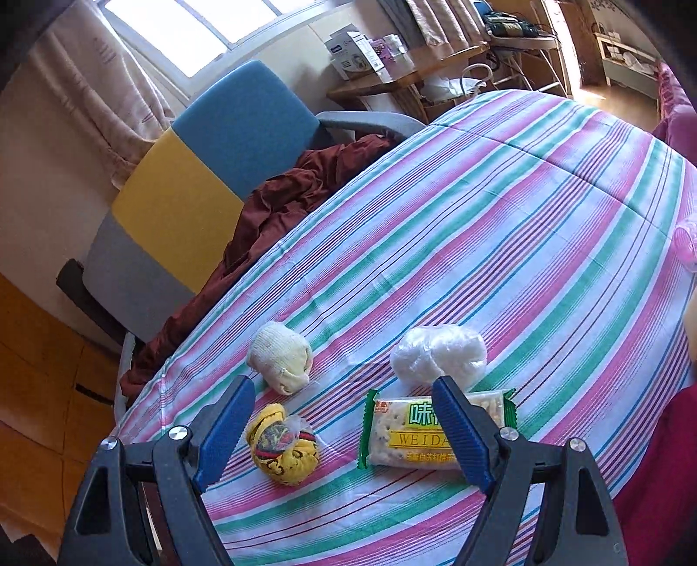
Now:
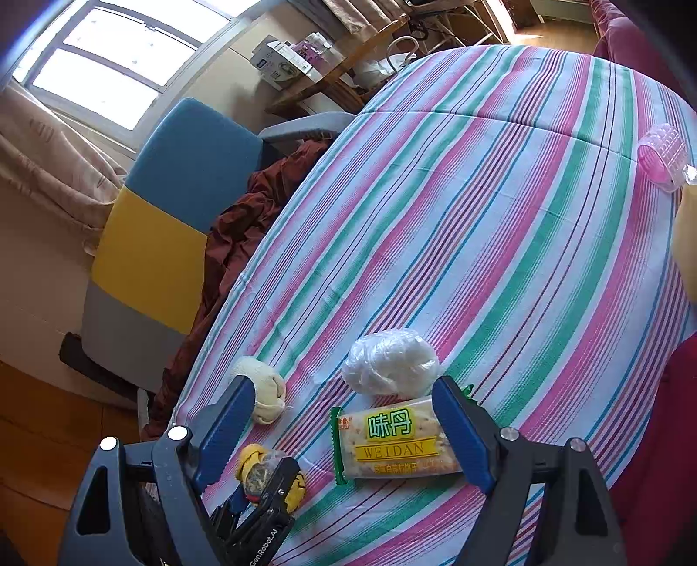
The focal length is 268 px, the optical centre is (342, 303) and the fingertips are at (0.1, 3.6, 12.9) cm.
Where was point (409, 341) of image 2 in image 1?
[470, 338]
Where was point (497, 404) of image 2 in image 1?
[529, 412]
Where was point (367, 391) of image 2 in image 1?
[412, 378]
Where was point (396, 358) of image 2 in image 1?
[455, 350]
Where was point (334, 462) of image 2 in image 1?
[359, 445]
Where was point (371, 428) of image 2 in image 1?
[412, 414]
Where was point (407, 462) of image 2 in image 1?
[443, 452]
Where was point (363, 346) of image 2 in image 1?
[422, 333]
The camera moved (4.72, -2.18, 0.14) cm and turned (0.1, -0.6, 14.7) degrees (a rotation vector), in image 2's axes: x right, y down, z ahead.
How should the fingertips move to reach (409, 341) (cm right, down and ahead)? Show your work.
Same point in image 1: (470, 338)
Lens distortion: too large to triangulate
Estimated depth: about 15.5 cm
Right of the camera: about 4.0 cm
Down from the camera: about 2.3 cm
From the fingertips = (right, down, depth) - fingertips = (4.0, 2.3, 15.5) - (0.1, 3.6, 12.9) = (3.9, -1.3, 2.6) cm
Is that point where the fingertips would close? no
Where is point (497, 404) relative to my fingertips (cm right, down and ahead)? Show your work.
Same point in image 1: (529, 412)
Lens distortion: too large to triangulate
Estimated depth: about 13.4 cm
Right of the camera: about 9.4 cm
Down from the camera: about 6.1 cm
From the fingertips = (right, down, depth) - fingertips = (9.4, 6.1, 13.4) - (0.1, 3.6, 12.9) = (9.3, 2.5, 0.5) cm
Is that point where the fingertips would close? no
